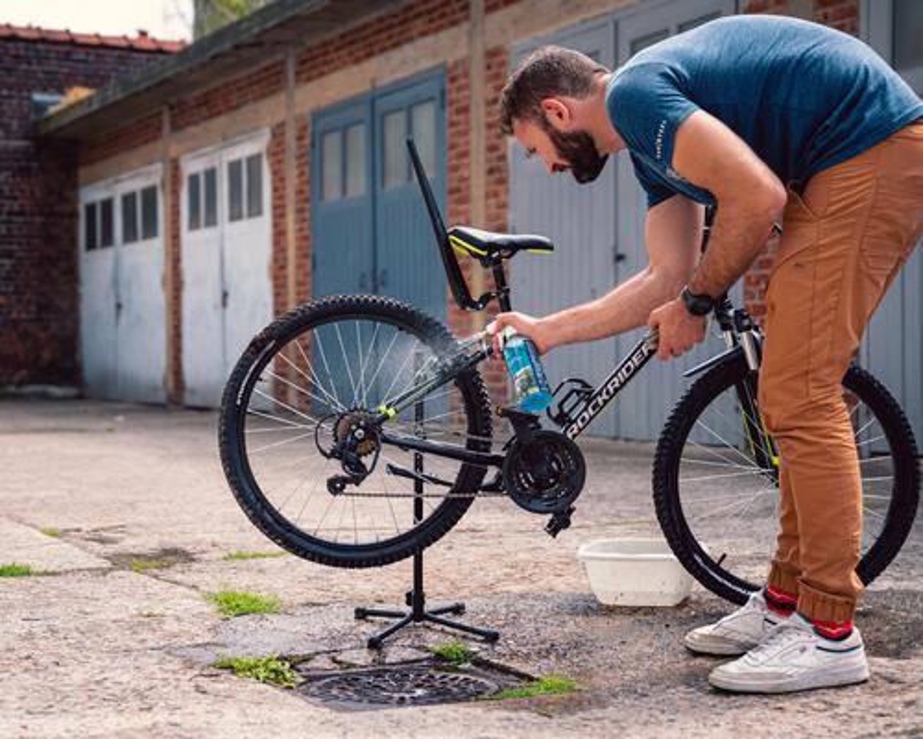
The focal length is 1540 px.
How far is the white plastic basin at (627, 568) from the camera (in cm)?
413.3
